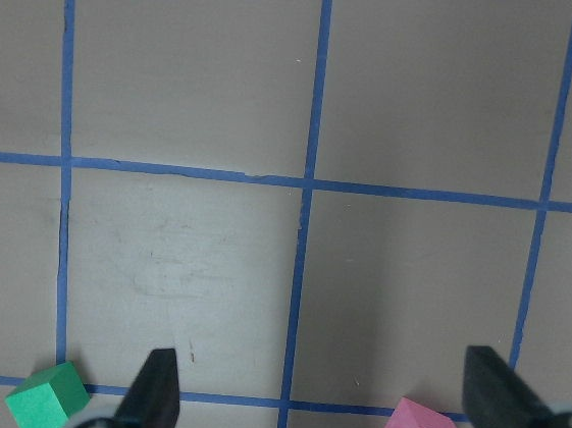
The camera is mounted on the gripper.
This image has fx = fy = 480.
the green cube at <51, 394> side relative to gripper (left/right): left
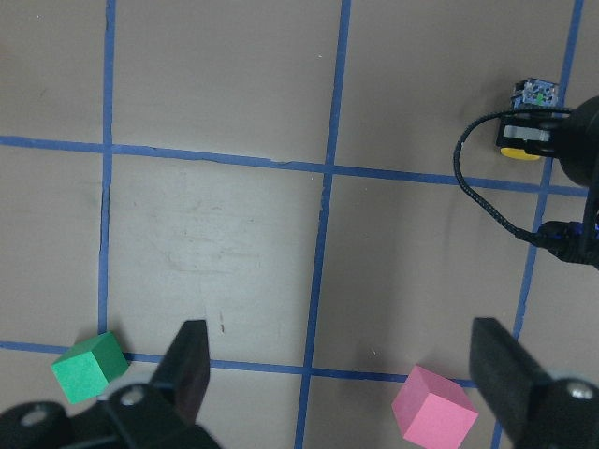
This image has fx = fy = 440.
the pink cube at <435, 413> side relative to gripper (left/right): right
